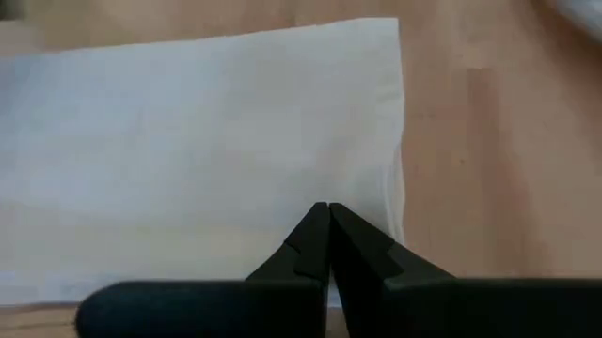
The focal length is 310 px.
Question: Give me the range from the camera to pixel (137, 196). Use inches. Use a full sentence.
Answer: In this image, the depth of pixel (137, 196) is roughly 5.7 inches.

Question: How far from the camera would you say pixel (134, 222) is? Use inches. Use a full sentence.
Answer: Judging by eye, pixel (134, 222) is 5.5 inches from the camera.

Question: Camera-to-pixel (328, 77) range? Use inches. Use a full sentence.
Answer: The estimated depth of pixel (328, 77) from the camera is 6.2 inches.

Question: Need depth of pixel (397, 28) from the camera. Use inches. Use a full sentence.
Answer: The camera is separated from pixel (397, 28) by 6.3 inches.

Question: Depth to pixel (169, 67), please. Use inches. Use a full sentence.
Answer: Along the camera's viewing axis, pixel (169, 67) is 6.7 inches out.

